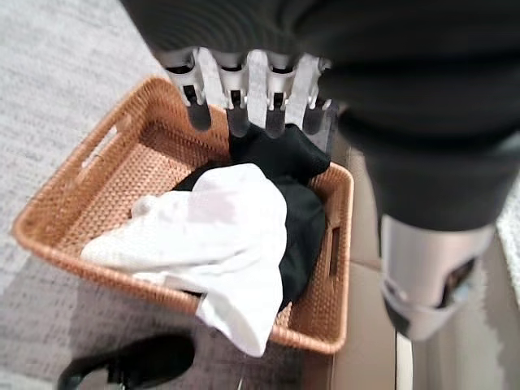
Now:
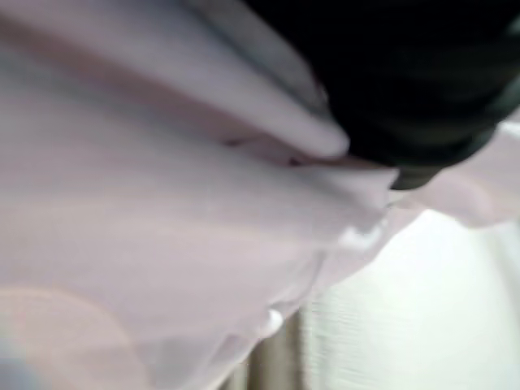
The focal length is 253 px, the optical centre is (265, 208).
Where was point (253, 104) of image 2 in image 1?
out of view
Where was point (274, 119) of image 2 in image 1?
out of view
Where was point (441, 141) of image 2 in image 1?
moved
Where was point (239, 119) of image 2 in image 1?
out of view
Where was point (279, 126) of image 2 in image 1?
out of view
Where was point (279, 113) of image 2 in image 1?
out of view
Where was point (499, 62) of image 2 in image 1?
on the gripper
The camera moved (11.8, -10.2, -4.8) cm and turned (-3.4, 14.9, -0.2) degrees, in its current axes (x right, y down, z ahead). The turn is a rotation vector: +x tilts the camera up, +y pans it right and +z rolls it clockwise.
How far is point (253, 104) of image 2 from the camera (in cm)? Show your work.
In image 1: out of view, so can't triangulate
Depth by eye ≈ 6.7 cm
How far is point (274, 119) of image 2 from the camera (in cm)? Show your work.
In image 1: out of view, so can't triangulate
Depth by eye ≈ 6.9 cm
